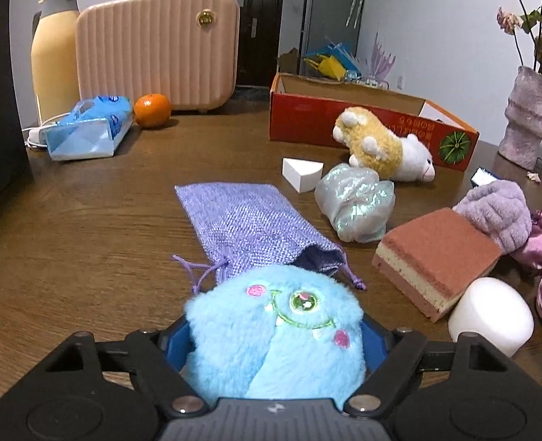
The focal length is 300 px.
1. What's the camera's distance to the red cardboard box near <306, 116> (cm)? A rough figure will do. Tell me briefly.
Estimated at 39 centimetres.
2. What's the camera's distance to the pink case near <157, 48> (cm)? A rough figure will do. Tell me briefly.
Estimated at 43 centimetres.
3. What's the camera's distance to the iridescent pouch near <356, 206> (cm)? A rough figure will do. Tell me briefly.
Estimated at 23 centimetres.
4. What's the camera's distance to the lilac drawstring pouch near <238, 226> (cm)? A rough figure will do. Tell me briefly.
Estimated at 19 centimetres.
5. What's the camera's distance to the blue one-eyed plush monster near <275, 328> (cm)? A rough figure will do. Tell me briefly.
Estimated at 11 centimetres.
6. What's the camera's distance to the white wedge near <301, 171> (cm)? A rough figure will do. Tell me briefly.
Estimated at 30 centimetres.
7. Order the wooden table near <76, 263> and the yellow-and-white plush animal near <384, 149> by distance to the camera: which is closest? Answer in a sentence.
That's the wooden table.
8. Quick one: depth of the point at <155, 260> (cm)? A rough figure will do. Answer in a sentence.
It's about 21 centimetres away.
